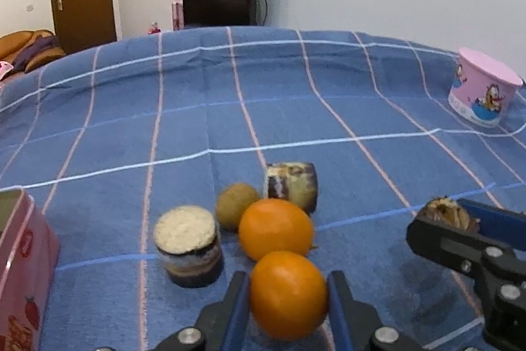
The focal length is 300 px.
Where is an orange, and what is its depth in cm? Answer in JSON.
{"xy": [289, 297], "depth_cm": 10.7}
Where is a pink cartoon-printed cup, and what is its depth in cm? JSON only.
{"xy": [485, 85], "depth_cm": 29.2}
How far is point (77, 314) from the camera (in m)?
0.122
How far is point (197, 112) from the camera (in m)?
0.278
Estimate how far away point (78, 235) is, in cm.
15.9
